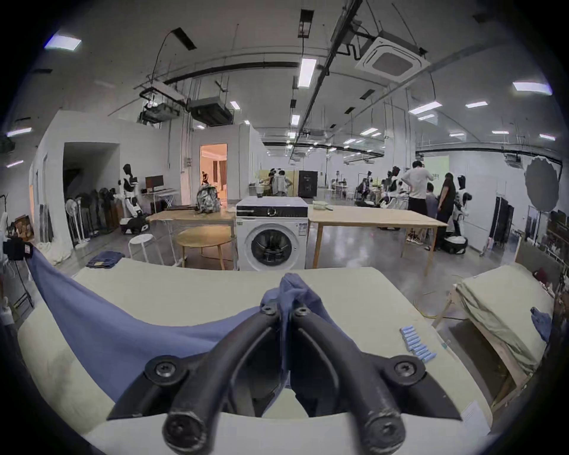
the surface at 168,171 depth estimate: 4.98 metres
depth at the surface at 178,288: 0.69 metres
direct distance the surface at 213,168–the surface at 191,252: 5.20 metres
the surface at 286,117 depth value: 7.46 metres
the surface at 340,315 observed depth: 0.59 metres
